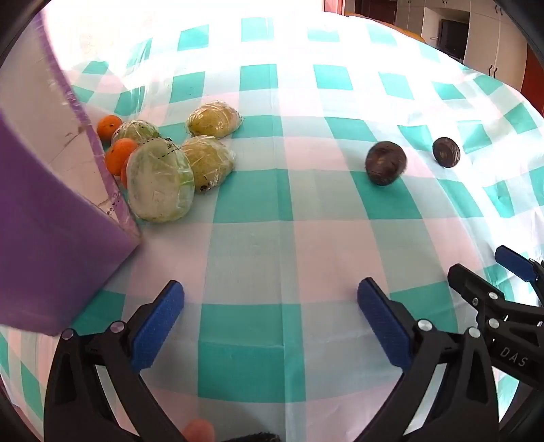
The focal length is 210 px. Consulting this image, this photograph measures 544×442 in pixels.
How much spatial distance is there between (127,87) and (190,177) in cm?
32.9

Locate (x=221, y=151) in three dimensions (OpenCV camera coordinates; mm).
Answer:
(-43, -61, 167)

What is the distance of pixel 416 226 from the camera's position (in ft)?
0.465

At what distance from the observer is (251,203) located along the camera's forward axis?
156 millimetres

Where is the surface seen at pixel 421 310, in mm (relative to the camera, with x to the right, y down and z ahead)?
(97, 56, 102)

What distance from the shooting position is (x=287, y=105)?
25.3 centimetres

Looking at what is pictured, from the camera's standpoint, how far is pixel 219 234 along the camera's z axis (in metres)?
0.140

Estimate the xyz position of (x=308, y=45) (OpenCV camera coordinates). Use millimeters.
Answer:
(62, -299, 252)

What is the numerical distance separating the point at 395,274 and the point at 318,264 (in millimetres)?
54

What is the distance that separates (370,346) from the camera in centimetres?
9.3

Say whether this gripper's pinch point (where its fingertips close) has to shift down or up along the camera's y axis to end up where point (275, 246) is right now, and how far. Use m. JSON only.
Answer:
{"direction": "up", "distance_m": 0.020}

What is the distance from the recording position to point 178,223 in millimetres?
146

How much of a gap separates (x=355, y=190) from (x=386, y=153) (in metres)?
0.050

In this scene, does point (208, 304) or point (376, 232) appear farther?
point (376, 232)

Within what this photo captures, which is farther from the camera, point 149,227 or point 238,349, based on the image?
point 149,227

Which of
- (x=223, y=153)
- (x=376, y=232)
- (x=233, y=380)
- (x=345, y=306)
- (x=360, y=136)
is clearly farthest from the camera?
(x=360, y=136)

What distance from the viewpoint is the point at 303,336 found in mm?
100

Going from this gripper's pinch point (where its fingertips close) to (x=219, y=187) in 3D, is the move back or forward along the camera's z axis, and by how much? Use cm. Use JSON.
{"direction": "forward", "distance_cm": 3.8}

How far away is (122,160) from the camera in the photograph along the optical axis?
0.533 feet

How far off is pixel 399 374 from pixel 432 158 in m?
0.254

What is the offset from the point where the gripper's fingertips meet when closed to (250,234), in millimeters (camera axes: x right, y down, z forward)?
(-14, -27, 9)

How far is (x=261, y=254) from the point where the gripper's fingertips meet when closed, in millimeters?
16

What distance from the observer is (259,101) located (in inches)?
10.06

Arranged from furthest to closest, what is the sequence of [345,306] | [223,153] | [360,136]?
[360,136] > [223,153] > [345,306]

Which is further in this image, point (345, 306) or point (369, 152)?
point (369, 152)

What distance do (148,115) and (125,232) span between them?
254mm

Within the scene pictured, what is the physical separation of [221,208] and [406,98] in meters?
0.335
